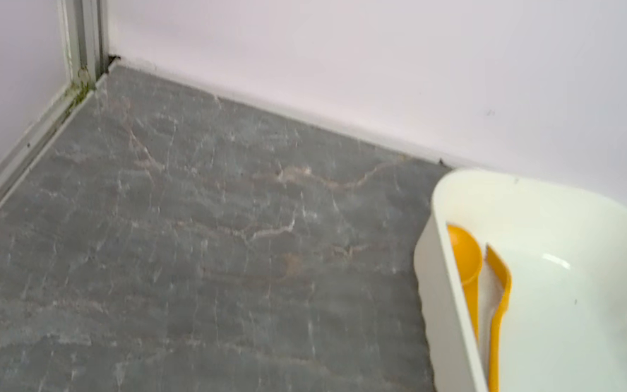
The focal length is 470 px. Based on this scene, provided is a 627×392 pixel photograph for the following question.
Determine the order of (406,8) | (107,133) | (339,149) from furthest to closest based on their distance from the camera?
(339,149) > (406,8) > (107,133)

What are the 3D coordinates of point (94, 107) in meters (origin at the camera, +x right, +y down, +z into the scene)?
(-0.202, -0.076, 0.403)

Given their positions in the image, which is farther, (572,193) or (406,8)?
(406,8)

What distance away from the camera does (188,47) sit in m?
0.465

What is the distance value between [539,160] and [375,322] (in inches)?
10.00

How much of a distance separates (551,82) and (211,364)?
35.9cm

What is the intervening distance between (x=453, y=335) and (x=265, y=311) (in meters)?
0.114

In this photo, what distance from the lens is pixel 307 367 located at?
316 millimetres

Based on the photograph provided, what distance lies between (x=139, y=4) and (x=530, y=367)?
426mm

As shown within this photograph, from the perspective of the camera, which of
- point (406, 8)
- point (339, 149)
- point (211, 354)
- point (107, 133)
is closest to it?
point (211, 354)

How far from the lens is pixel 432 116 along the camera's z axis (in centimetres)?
48.9

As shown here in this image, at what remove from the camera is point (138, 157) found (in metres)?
0.384

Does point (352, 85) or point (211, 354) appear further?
point (352, 85)

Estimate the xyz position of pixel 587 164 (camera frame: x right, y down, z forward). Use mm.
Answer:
(242, -31, 504)

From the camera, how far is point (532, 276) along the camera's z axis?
0.411m

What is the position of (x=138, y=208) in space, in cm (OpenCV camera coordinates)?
(-13.6, 0.9, 35.2)

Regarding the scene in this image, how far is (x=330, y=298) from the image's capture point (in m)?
0.353

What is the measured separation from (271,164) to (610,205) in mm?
244

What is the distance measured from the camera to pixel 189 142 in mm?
410

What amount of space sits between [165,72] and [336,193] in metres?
0.214

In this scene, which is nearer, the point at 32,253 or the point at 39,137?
the point at 32,253

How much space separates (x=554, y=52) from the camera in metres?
0.439

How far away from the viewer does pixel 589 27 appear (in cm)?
42.4
